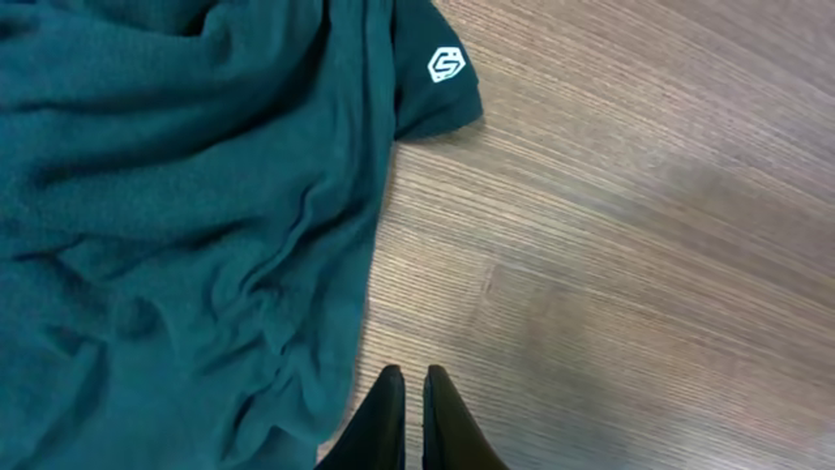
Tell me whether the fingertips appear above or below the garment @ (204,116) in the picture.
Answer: below
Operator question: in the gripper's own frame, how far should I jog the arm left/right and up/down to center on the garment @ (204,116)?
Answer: left 7.3 centimetres, up 4.5 centimetres
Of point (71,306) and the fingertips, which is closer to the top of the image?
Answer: point (71,306)
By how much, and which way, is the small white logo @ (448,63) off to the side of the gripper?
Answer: right 1.5 centimetres
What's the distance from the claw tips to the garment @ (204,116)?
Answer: approximately 11.5 centimetres
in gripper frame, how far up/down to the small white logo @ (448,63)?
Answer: up 5.7 centimetres
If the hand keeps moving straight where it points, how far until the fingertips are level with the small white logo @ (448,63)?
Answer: approximately 15.4 centimetres
